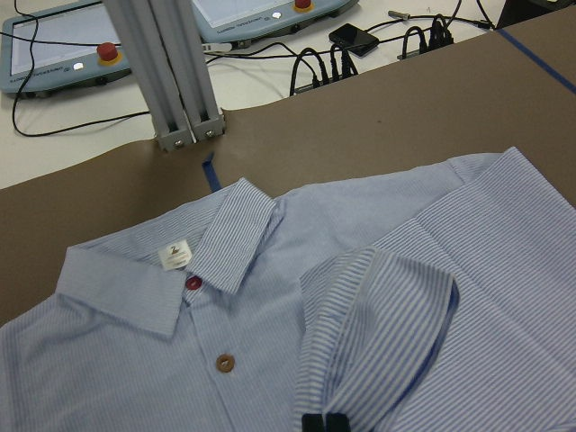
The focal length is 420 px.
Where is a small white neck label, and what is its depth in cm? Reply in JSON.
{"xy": [175, 256], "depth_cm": 35.4}
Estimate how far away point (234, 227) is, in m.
0.360
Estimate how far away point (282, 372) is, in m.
0.295
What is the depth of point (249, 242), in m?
0.349
